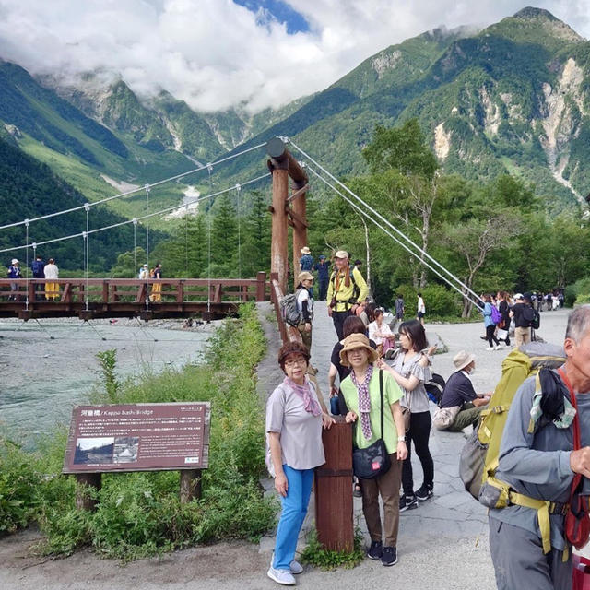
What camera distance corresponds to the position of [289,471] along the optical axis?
3420 millimetres

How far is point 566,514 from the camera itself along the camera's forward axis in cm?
190

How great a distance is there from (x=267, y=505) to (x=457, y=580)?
4.50ft

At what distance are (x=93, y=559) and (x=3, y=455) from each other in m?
2.26

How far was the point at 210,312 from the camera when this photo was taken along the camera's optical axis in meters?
17.5

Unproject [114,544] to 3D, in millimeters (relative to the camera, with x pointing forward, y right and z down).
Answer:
(3914, -1199, 1659)

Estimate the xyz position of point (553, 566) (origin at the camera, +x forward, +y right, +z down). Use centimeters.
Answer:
(192, 84, 89)

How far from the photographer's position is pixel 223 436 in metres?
5.36

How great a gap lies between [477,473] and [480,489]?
0.11m

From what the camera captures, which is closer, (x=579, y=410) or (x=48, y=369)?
(x=579, y=410)

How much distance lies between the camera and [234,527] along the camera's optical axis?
4117 mm

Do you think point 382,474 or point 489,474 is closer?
point 489,474

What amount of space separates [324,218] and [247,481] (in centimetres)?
3830

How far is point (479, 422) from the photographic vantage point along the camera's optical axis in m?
2.26

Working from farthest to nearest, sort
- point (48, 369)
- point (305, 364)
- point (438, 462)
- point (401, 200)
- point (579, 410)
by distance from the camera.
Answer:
point (401, 200), point (48, 369), point (438, 462), point (305, 364), point (579, 410)

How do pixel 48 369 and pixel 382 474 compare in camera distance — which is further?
pixel 48 369

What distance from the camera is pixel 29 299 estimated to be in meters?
18.9

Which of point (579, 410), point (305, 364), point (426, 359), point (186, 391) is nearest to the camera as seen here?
point (579, 410)

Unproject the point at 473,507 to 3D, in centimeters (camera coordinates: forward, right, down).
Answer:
(457, 138, 165)

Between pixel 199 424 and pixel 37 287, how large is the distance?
18437mm

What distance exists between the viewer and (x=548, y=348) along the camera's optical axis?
202cm

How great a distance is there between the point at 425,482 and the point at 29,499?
10.1 feet

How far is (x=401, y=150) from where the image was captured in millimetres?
36844
